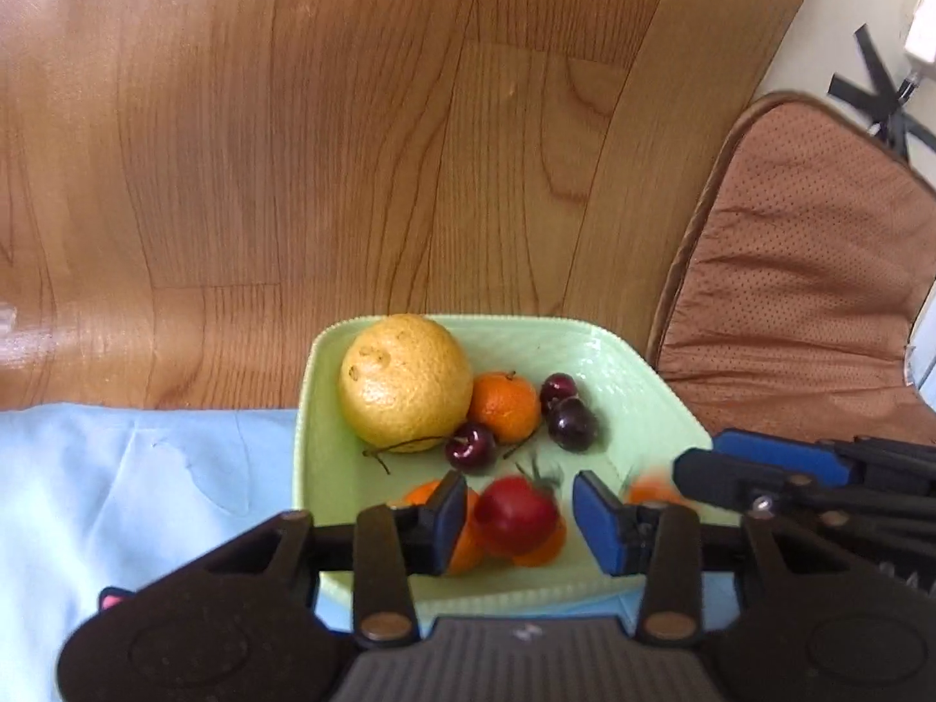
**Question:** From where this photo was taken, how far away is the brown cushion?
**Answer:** 11.8 inches.

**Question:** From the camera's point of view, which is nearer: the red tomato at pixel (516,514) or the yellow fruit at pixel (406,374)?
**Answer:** The red tomato.

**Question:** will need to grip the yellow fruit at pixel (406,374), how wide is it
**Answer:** 2.4 inches.

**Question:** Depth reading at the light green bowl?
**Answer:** 9.4 inches.

